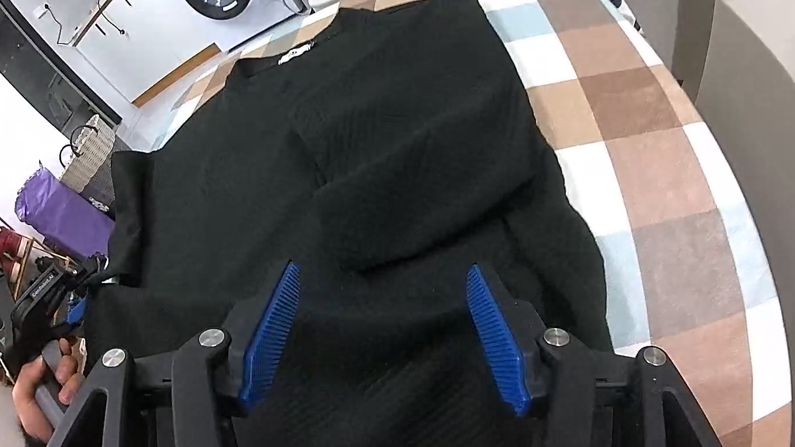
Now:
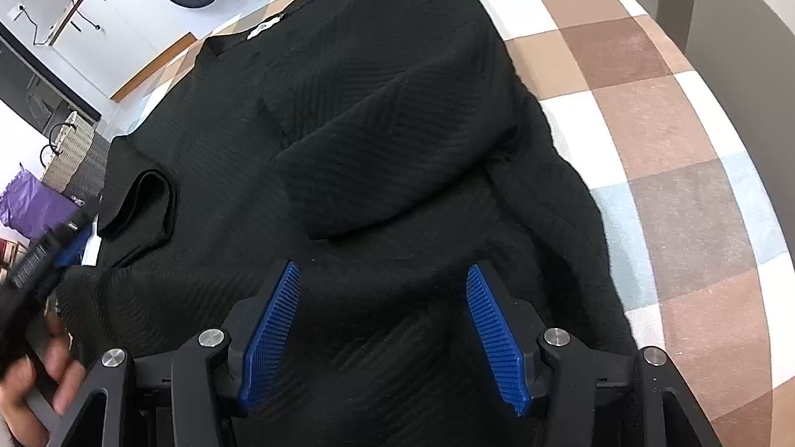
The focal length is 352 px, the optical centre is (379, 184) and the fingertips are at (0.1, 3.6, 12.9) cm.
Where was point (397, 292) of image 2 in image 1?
[417, 324]
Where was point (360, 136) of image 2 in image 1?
[390, 176]
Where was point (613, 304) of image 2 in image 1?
[606, 344]
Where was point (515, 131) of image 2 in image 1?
[532, 181]
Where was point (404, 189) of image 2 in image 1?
[428, 229]
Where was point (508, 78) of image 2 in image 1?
[529, 129]
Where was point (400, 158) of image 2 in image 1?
[426, 200]
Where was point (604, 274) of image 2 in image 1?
[601, 316]
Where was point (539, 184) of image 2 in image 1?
[550, 233]
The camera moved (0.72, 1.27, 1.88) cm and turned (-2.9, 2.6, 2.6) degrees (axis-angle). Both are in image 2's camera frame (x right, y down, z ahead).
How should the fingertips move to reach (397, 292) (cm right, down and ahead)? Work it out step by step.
In image 1: (417, 324)
Lens distortion: too large to triangulate
Depth ≈ 15.9 cm
Right of the camera ≈ 0.8 cm
Down from the camera ≈ 5.1 cm
From the fingertips = (right, down, depth) − fingertips = (0.8, 5.1, 15.9) − (0.1, 3.6, 12.9) = (0.7, 1.5, 3.0) cm
Between the fingers? no
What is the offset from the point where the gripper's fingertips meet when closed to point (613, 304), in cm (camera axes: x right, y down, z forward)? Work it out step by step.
In image 1: (606, 344)
Lens distortion: too large to triangulate
Depth ≈ 11.1 cm
Right of the camera ≈ 9.2 cm
Down from the camera ≈ 4.8 cm
From the fingertips = (right, down, depth) − fingertips = (9.2, 4.8, 11.1) − (0.1, 3.6, 12.9) = (9.1, 1.2, -1.8) cm
Between the fingers? no
